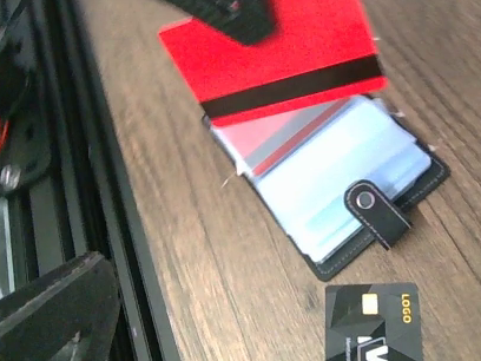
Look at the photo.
Someone facing the camera is told to glance toward the holder near 330,175. With 12 o'clock straight ahead, should they glance nearer 3 o'clock or 9 o'clock?
=> 9 o'clock
A box must be placed so both the black VIP card near 371,348 and the red credit card near 277,45 are to its right in the image. Which one should it sit just beside, the red credit card near 277,45 or the black VIP card near 371,348?
=> the red credit card
A speaker who always confuses left and right asks for 'the left one' of the black VIP card near 371,348 and the red credit card near 277,45 in this picture. Which do they actually want, the red credit card near 277,45 or the black VIP card near 371,348?
=> the black VIP card
If a banner gradually covered the image from the top down, which of the black VIP card near 371,348 or the red credit card near 277,45 would be hidden first?
=> the red credit card
